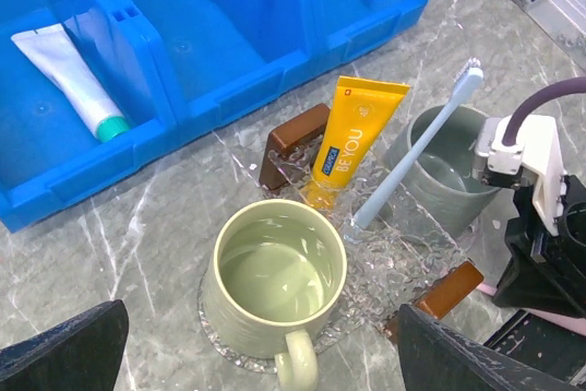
Distance from the claw tips to the yellow toothpaste at x=354, y=130 is estimated at 0.210m.
